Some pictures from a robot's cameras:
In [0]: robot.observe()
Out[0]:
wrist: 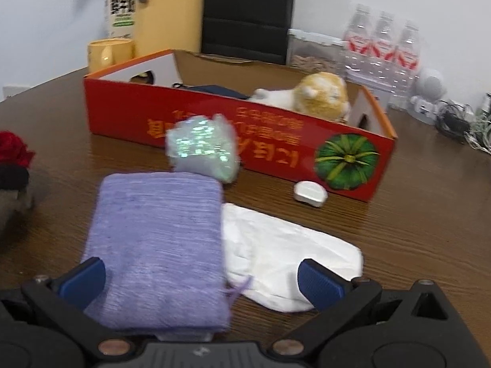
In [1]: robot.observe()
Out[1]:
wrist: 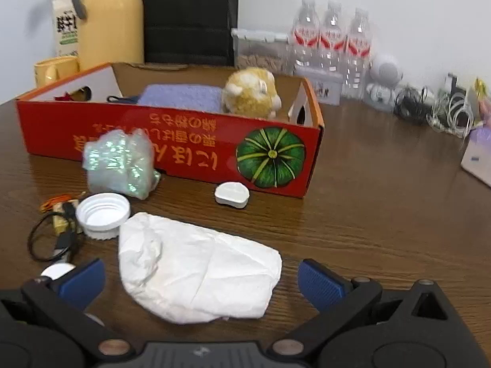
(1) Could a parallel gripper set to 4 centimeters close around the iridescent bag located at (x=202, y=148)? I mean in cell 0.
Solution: Nope
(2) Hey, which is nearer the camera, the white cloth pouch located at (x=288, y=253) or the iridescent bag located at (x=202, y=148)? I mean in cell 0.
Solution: The white cloth pouch is nearer.
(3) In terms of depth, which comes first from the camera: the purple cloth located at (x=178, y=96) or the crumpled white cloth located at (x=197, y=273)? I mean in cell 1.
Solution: The crumpled white cloth sits closer.
